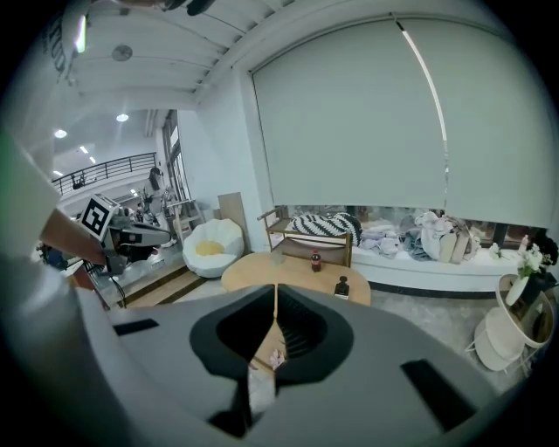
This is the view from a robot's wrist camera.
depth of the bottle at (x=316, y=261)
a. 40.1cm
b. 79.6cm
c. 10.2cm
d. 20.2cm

b

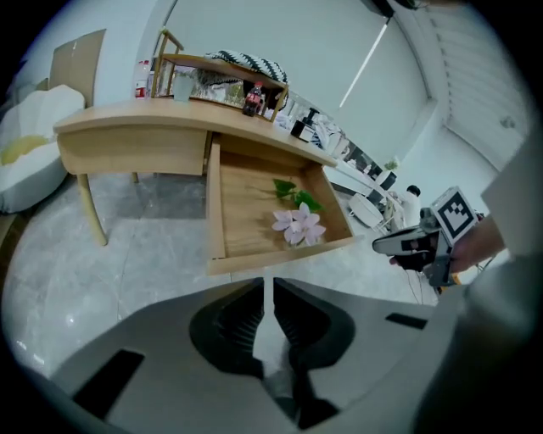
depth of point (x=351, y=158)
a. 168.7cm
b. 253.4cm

a

